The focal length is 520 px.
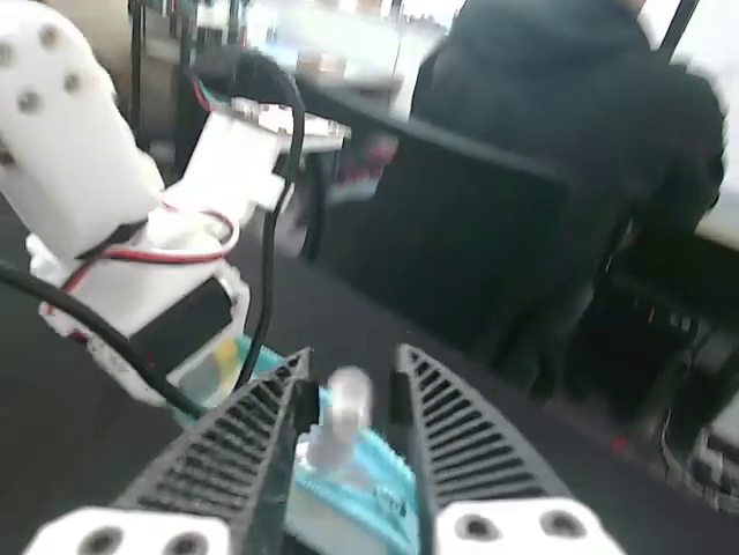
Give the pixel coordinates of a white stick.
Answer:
(335,422)

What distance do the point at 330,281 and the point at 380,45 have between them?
6.382 ft

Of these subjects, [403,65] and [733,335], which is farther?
[403,65]

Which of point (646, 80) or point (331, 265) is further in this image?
point (331, 265)

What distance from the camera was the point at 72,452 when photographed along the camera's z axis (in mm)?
358

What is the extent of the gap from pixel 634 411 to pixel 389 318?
1.199 metres

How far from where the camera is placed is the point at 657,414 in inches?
56.83

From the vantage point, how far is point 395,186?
0.714m

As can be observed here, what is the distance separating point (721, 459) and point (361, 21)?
2056 millimetres

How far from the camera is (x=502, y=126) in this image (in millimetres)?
735

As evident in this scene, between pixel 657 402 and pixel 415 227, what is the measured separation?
1.096 metres

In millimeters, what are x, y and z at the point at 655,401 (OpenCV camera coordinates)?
(798, 355, 1434)

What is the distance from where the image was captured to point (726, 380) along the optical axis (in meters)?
1.317

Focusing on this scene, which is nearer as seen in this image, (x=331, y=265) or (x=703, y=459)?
(x=331, y=265)

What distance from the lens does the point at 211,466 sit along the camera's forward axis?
0.087m

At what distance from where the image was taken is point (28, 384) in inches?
15.59

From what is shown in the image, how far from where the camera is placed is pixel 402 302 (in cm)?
78.1

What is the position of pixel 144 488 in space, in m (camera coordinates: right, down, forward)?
(-0.033, 0.033, 0.080)
